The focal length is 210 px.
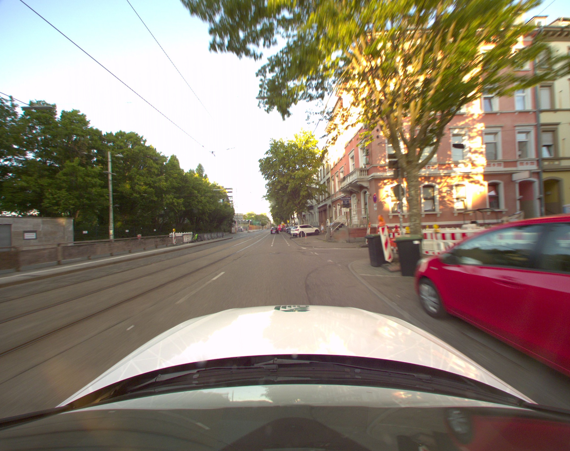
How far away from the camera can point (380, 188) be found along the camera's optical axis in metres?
15.9

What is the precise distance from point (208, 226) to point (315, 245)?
41.7 meters

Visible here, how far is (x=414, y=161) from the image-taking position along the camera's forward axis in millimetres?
6501

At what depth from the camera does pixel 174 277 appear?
676 cm

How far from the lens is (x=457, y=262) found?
277 centimetres

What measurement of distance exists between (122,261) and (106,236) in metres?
19.3

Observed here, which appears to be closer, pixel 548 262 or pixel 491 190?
pixel 548 262

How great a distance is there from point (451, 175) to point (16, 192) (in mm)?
40250

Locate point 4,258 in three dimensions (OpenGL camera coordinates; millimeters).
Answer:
(-10697, -1263, -8010)

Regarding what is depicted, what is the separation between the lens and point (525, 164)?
16.4m

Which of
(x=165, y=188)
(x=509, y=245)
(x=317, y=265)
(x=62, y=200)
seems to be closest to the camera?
(x=509, y=245)

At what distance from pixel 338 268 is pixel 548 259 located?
572 centimetres

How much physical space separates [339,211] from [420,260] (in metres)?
26.2

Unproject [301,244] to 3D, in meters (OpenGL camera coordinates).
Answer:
(1.02, -1.57, -16.93)

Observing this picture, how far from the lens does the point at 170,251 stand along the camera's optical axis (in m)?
15.3

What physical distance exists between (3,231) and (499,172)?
3909 cm

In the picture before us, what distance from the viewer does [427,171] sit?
1633 cm

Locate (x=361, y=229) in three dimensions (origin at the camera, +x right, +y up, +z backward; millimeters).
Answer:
(5588, -413, -16356)

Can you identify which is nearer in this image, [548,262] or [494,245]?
[548,262]

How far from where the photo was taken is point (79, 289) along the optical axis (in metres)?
5.75

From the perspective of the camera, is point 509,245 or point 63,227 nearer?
point 509,245

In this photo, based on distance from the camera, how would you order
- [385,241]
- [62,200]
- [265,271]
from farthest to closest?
[62,200]
[265,271]
[385,241]

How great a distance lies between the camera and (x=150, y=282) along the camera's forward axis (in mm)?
6193
